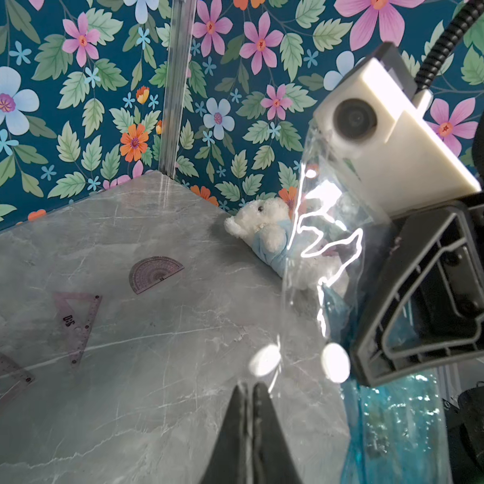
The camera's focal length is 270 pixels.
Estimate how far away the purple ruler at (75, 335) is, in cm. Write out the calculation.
Real size ≈ 10.7 cm
Endpoints: (75, 366), (77, 293)
Apparent size = √((77 − 75)² + (366 − 293)²) = 73 px
Distance from the camera = focal length × real size ÷ apparent size = 270 × 10.7 ÷ 73 = 39.6 cm
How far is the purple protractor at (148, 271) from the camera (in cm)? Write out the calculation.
Real size ≈ 8.6 cm
Endpoints: (130, 282), (172, 258)
Apparent size = √((172 − 130)² + (282 − 258)²) = 48 px
Distance from the camera = focal length × real size ÷ apparent size = 270 × 8.6 ÷ 48 = 48.4 cm
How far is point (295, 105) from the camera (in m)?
0.567
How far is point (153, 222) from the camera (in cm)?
58.3
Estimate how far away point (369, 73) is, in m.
0.113
